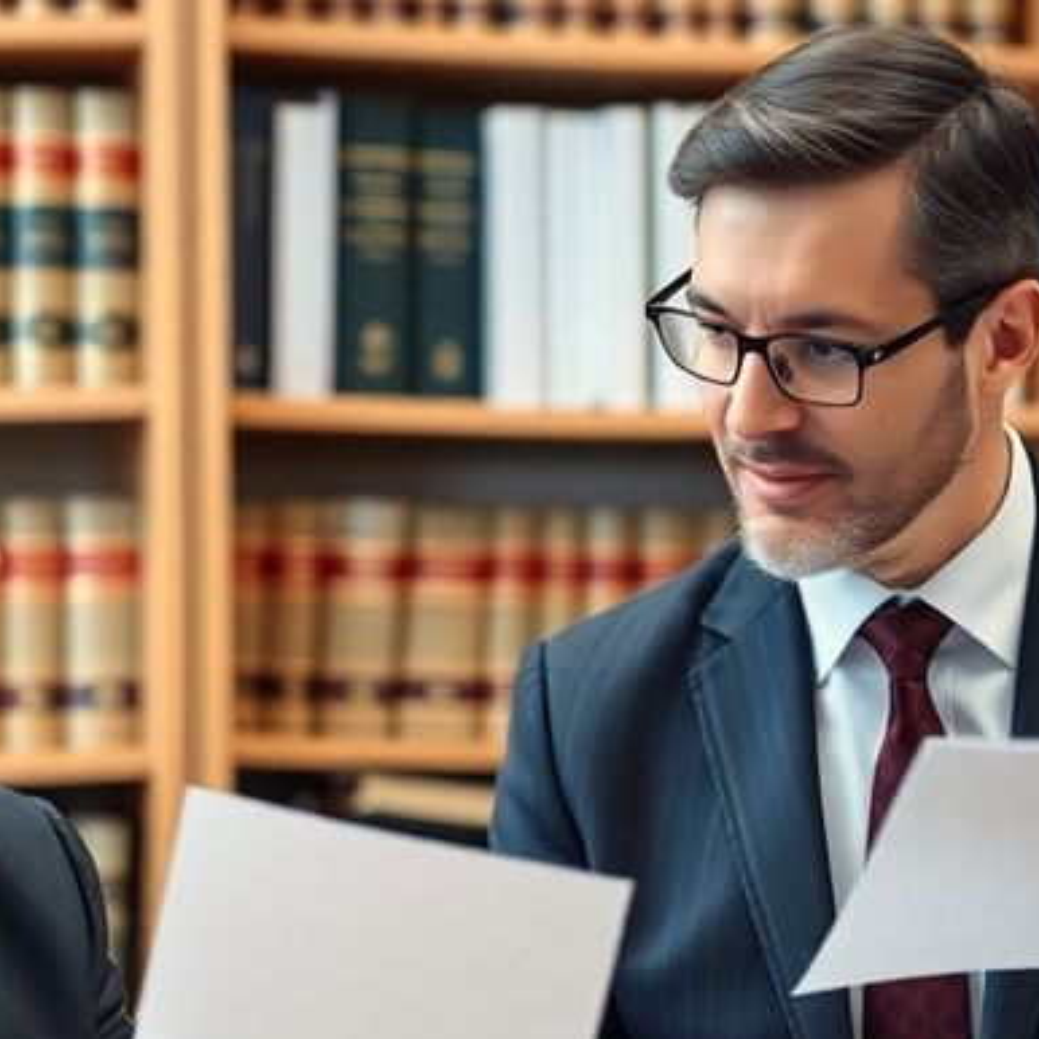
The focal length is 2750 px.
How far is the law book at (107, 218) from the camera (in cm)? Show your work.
Endpoints: (107, 87), (107, 385)
True size ~ 32.1 cm
Apparent size = 385 - 87 = 298 px
Distance = focal length * true size / apparent size = 2750 * 32.1 / 298 = 296.2 cm
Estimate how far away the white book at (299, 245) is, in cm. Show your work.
Endpoints: (305, 100), (301, 399)
True size ~ 32.9 cm
Apparent size = sqrt((305 - 301)**2 + (399 - 100)**2) = 299 px
Distance = focal length * true size / apparent size = 2750 * 32.9 / 299 = 302.6 cm
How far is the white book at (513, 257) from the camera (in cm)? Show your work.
Endpoints: (513, 106), (513, 407)
True size ~ 33.5 cm
Apparent size = 407 - 106 = 301 px
Distance = focal length * true size / apparent size = 2750 * 33.5 / 301 = 306.1 cm
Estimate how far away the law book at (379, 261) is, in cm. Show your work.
Endpoints: (375, 95), (373, 394)
True size ~ 33.2 cm
Apparent size = sqrt((375 - 373)**2 + (394 - 95)**2) = 299 px
Distance = focal length * true size / apparent size = 2750 * 33.2 / 299 = 305.4 cm
